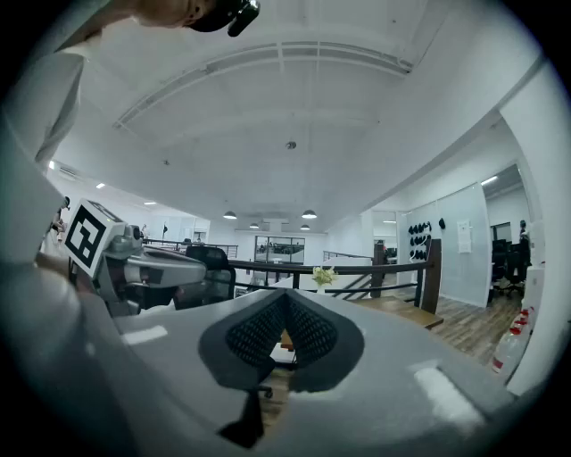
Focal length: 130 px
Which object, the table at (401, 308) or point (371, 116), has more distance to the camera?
Between the table at (401, 308) and point (371, 116), the object deeper in the scene is point (371, 116).
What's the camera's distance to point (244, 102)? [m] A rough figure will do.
In camera coordinates, point (244, 102) has a depth of 1.9 m.
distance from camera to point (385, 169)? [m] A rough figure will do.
The distance from the camera to point (385, 169) comes out to 1.9 m.
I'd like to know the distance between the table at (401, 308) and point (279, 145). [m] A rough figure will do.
The estimated distance from point (279, 145) to the table at (401, 308) is 3.4 m.
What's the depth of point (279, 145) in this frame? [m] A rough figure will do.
Seen from the camera, point (279, 145) lies at a depth of 2.9 m.
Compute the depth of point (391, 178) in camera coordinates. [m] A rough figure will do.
By my estimate, point (391, 178) is 1.8 m from the camera.
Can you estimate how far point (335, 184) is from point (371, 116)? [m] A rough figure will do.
Between point (371, 116) and point (335, 184), the distance is 2.4 m.
